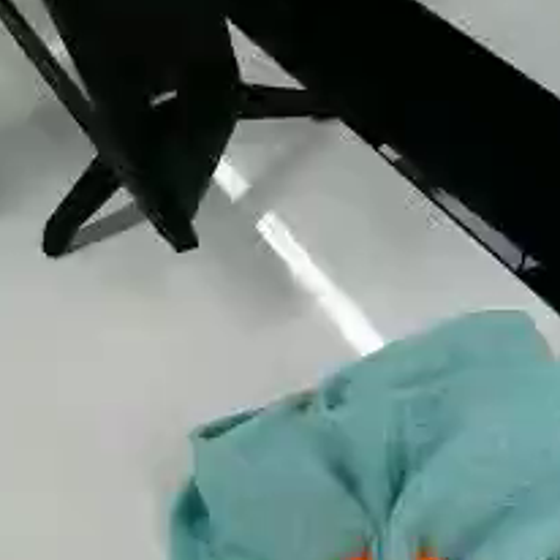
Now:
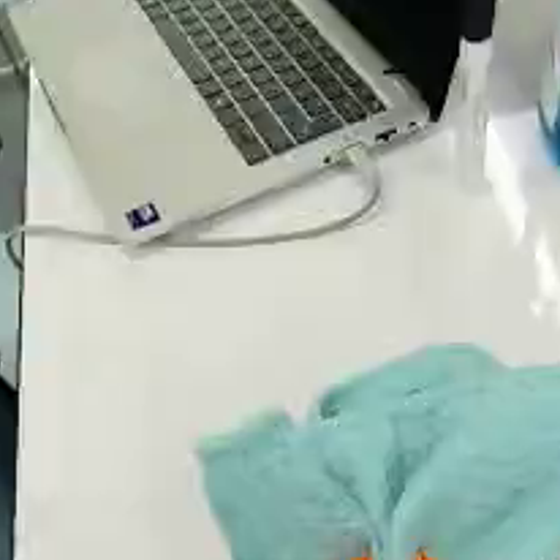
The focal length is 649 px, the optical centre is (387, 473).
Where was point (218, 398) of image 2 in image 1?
out of view
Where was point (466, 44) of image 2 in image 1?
out of view
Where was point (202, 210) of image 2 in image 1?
out of view
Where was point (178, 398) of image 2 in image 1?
out of view
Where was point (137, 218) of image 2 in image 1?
out of view
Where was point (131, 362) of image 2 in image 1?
out of view
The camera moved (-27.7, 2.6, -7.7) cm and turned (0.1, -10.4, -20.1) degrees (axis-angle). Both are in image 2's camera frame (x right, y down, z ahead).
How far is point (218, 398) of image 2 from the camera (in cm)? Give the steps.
In image 1: out of view, so can't triangulate
Depth by eye ≈ 35.0 cm
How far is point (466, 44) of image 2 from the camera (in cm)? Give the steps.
In image 1: out of view, so can't triangulate
Depth by eye ≈ 33.9 cm
